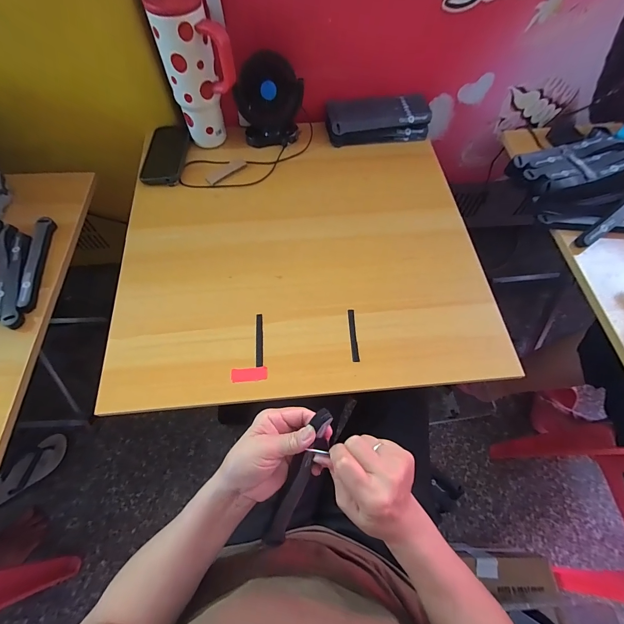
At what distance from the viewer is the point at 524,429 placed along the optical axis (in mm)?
967

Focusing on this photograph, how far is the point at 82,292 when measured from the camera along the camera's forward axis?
3.900 ft

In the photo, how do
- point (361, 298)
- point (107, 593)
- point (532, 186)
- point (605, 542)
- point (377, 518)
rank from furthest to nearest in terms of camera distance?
point (605, 542) > point (532, 186) > point (361, 298) > point (107, 593) > point (377, 518)

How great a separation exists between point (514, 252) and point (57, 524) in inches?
70.96

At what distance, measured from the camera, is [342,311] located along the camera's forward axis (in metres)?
0.483

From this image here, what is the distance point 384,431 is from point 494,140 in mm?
765

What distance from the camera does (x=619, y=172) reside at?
2.122 feet

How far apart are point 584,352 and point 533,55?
0.606m

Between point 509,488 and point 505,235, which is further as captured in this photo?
point 505,235

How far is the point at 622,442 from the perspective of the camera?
0.599m

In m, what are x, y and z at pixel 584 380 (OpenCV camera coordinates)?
(0.577, 0.151, 0.671)

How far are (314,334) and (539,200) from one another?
0.520 m

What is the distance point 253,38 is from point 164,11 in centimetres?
15.3

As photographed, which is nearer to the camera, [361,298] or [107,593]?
[107,593]

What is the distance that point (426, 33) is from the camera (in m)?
0.607

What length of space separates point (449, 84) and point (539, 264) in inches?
33.97

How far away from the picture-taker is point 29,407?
2.672ft

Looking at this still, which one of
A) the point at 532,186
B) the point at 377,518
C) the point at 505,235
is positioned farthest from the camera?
the point at 505,235

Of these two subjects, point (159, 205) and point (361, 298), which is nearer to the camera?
point (361, 298)

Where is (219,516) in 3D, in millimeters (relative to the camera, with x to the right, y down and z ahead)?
(-98, 216, 308)

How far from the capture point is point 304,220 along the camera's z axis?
0.555m

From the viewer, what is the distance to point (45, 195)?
2.143ft

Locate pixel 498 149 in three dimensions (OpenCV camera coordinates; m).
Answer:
(0.467, -0.401, 0.829)
